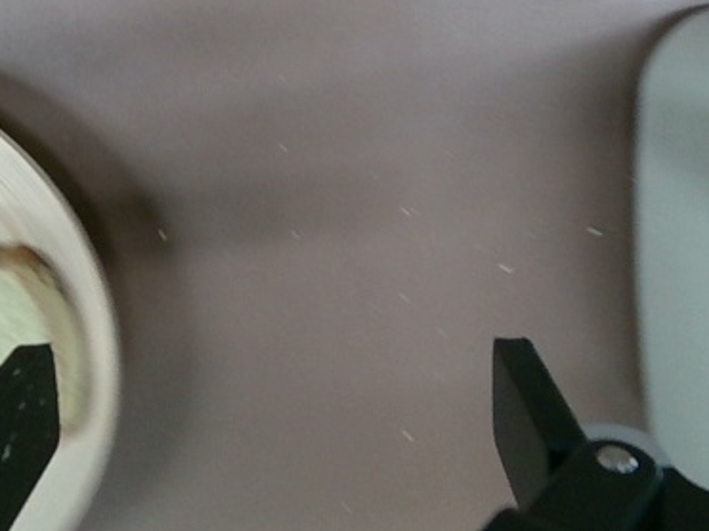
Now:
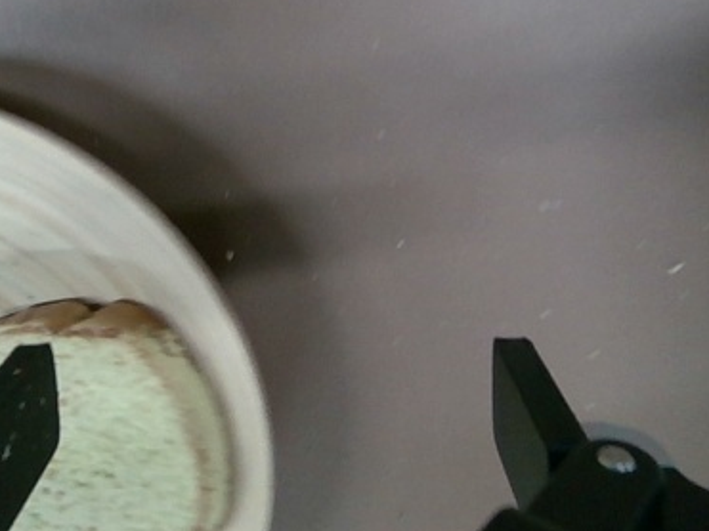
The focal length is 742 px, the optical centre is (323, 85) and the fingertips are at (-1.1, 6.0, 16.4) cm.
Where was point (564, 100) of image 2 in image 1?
[422, 130]
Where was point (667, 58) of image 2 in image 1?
[500, 103]
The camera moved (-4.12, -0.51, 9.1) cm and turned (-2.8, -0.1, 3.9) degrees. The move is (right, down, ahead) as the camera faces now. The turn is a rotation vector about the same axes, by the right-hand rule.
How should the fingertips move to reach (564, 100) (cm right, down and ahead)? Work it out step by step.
Same point in image 1: (422, 130)
Lens distortion: small
Without the rotation = (422, 130) rotated by (2.8, 0.1, -3.9) degrees = (425, 87)
Disparity in x = 425 - 564 = -139 px
Pixels from centre = 425 - 323 = 102 px
Depth = (focal length * move right - pixels from centre * move ahead) / disparity = (742 * (-4.12) - 102 * 9.1) / (-139) = (-3057.04 - 928.2) / (-139) = -3985.24 / (-139) = 28.7 cm
Right of the camera = (x - centre x) * depth / focal length = (564 - 323) * 28.7 / 742 = 9.3 cm
Down from the camera = (y - centre y) * depth / focal length = (100 - 85) * 28.7 / 742 = 0.6 cm
Offset = (right, down, depth) - fingertips = (9.3, 0.6, 28.7) - (-1.1, 6.0, 16.4) = (10.4, -5.4, 12.3) cm
Would closing now pinch that exact spot? no
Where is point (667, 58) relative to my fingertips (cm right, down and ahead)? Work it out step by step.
Same point in image 1: (500, 103)
Lens distortion: small
Without the rotation = (500, 103) rotated by (2.8, 0.1, -3.9) degrees = (501, 55)
Disparity in x = 501 - 667 = -166 px
Pixels from centre = 501 - 323 = 178 px
Depth = (focal length * move right - pixels from centre * move ahead) / disparity = (742 * (-4.12) - 178 * 9.1) / (-166) = (-3057.04 - 1619.8) / (-166) = -4676.84 / (-166) = 28.2 cm
Right of the camera = (x - centre x) * depth / focal length = (667 - 323) * 28.2 / 742 = 13.1 cm
Down from the camera = (y - centre y) * depth / focal length = (58 - 85) * 28.2 / 742 = -1.0 cm
Offset = (right, down, depth) - fingertips = (13.1, -1.0, 28.2) - (-1.1, 6.0, 16.4) = (14.2, -7.0, 11.8) cm
Would closing now pinch that exact spot? no
